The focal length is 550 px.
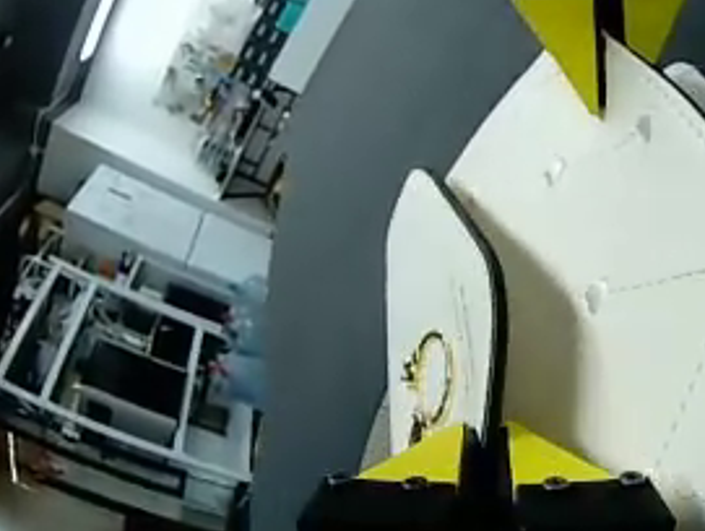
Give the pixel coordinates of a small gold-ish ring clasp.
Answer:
(425,368)

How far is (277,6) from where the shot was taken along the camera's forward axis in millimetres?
4842

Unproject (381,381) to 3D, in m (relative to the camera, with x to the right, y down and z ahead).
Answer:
(0.015, 0.067, 0.317)

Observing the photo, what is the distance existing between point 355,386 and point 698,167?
28.7cm

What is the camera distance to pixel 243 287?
4.046 meters

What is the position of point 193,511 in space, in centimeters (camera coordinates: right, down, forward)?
(-112.9, 161.0, 332.5)

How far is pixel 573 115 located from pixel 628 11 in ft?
0.111

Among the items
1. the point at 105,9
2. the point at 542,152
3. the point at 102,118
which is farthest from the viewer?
the point at 102,118

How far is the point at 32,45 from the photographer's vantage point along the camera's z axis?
4758mm

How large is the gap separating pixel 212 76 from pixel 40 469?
4.056 m

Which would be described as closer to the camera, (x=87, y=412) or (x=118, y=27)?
(x=87, y=412)

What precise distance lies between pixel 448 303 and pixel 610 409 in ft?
0.196

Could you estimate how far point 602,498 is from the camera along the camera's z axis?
0.237 feet

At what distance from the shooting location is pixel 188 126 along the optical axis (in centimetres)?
569.3

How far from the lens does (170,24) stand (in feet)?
16.755

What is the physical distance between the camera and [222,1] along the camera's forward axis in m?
4.990

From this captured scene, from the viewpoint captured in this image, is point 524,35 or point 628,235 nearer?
point 628,235

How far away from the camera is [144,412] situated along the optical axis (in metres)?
3.378
